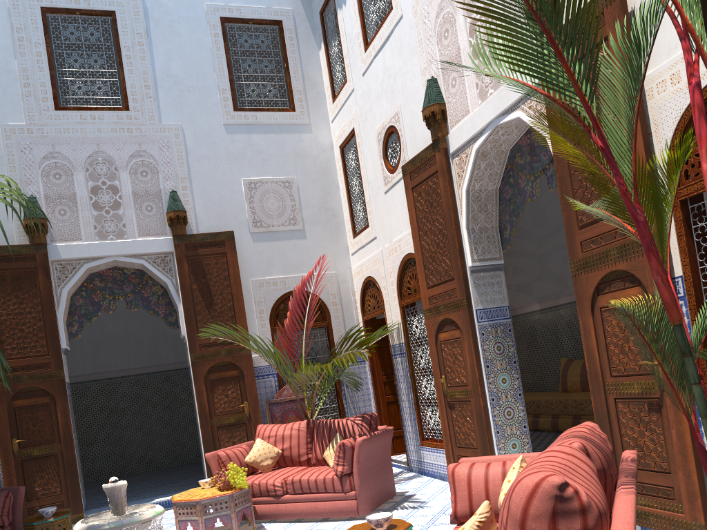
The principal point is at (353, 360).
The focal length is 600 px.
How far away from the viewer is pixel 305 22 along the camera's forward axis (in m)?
6.39

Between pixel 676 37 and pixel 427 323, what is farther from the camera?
pixel 427 323

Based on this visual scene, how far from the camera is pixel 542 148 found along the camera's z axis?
3.72 metres

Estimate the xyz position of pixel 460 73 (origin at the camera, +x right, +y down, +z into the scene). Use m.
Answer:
(0.70, -1.89, 3.98)

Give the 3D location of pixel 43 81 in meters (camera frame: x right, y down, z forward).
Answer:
(-2.82, -2.54, 5.50)

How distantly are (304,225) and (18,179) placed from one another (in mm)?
2627

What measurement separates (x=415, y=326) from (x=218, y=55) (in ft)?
11.3

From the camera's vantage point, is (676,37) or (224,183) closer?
(676,37)

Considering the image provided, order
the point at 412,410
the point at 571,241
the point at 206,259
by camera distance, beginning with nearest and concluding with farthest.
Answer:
1. the point at 571,241
2. the point at 412,410
3. the point at 206,259

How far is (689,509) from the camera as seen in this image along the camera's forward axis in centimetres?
265

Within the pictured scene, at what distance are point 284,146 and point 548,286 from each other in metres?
3.34

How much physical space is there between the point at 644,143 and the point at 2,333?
16.4 ft

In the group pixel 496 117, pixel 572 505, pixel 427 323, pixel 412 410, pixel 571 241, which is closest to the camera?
pixel 572 505

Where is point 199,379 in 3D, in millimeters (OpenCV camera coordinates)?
(-1454, 176, 5698)

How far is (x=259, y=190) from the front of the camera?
6.09 m

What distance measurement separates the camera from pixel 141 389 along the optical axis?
821cm

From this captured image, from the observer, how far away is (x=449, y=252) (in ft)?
14.0

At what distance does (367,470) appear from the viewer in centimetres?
421

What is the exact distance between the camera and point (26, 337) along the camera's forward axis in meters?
5.23

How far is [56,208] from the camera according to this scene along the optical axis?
215 inches

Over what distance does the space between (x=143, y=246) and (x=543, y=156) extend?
371 cm

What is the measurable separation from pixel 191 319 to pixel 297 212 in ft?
5.10

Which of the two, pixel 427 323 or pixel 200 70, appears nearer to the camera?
pixel 427 323
